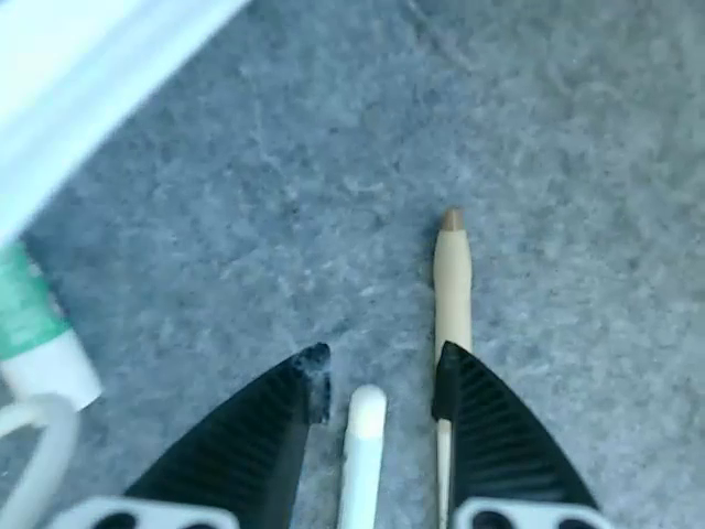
The distance between the lens and the cream stick at (452, 277) is 0.151 m.
The straight-line distance between the white pen at (364, 442) and pixel (123, 206) is 0.102 m.
The actual distance between pixel (64, 62) and the cream stick at (452, 277) is close to 0.124 m.
Pixel (162, 446) has a depth from the camera of 0.165 m.
